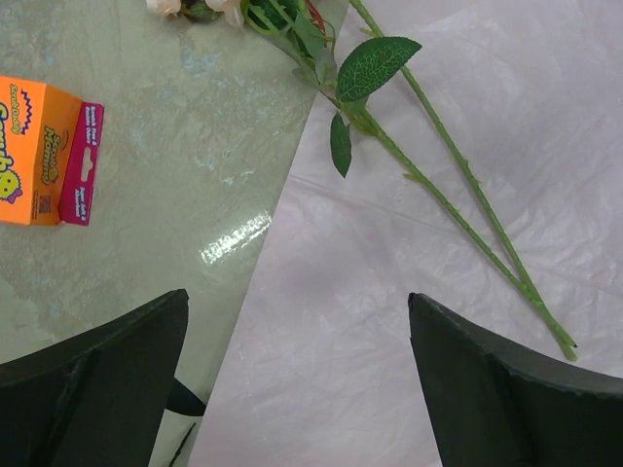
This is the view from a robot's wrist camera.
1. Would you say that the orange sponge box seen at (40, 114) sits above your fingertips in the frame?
Yes
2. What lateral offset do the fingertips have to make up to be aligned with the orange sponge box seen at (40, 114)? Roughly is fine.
Left by 19 centimeters
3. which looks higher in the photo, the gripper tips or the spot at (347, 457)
The gripper tips
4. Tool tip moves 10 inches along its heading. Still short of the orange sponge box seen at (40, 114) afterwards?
No
